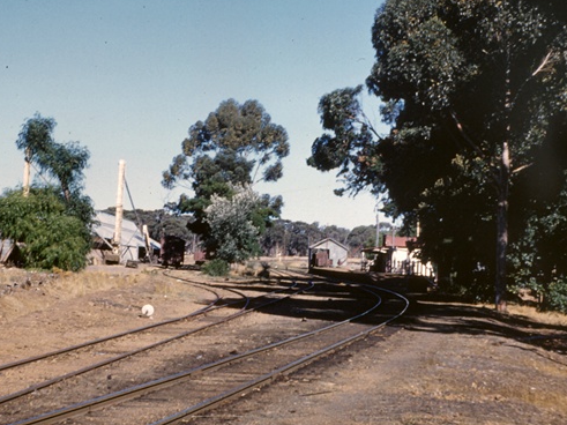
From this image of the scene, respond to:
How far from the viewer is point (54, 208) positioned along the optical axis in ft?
95.1

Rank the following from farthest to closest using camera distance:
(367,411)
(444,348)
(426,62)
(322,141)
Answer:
(322,141) → (426,62) → (444,348) → (367,411)

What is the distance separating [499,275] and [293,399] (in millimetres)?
16940

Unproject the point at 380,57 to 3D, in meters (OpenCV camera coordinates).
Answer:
(4.24, -6.86, 25.55)

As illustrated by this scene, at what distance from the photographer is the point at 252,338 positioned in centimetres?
1369

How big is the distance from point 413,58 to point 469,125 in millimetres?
4208

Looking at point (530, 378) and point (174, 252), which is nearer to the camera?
point (530, 378)

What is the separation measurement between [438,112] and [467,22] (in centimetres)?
348

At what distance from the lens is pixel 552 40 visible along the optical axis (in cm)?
1983

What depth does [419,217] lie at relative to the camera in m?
30.9

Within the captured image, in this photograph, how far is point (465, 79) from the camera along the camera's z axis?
72.6ft

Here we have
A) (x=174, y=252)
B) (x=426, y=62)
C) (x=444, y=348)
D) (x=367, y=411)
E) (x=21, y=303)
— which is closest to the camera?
(x=367, y=411)

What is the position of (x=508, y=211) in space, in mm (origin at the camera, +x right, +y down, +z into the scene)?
(10224, -19, 26763)

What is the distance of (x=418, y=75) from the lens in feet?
72.0

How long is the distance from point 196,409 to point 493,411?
13.2 ft

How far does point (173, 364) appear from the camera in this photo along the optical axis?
10.4 meters

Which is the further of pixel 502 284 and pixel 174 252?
pixel 174 252

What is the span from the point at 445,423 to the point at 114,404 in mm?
4327

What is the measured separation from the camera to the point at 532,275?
1037 inches

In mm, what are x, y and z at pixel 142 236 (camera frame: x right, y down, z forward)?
(-16414, 2752, 64880)

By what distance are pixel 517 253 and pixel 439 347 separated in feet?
48.1

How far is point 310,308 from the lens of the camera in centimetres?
2115
